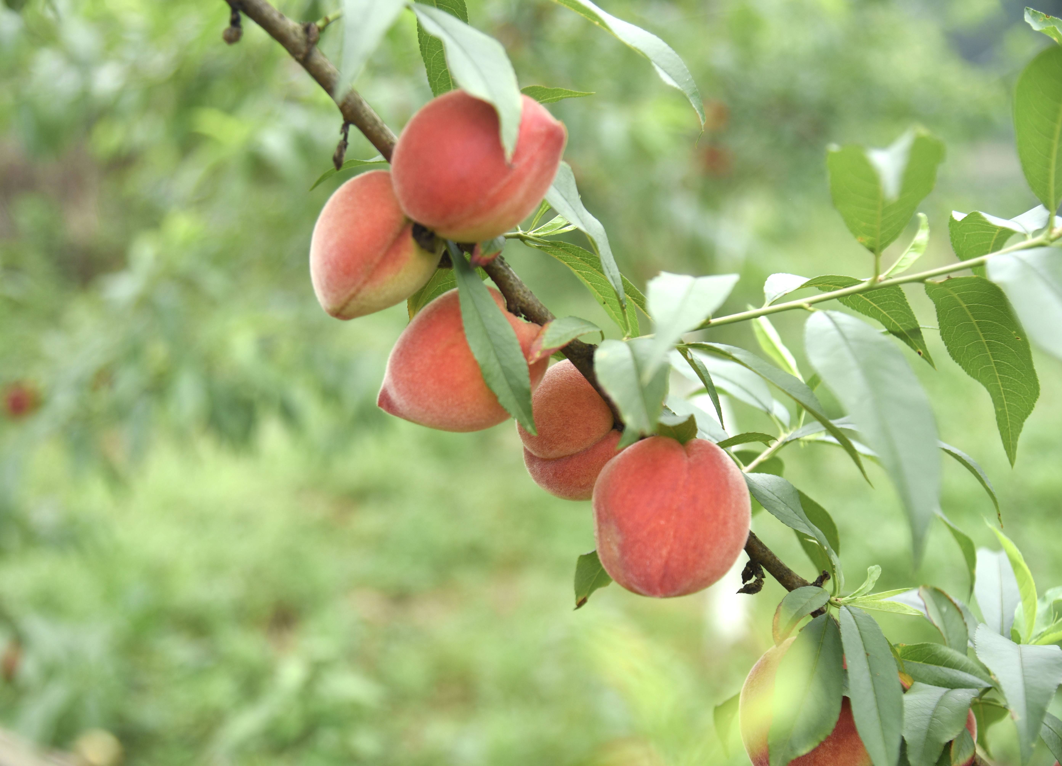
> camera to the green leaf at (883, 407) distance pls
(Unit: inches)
14.4
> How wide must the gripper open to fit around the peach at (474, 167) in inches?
2.4
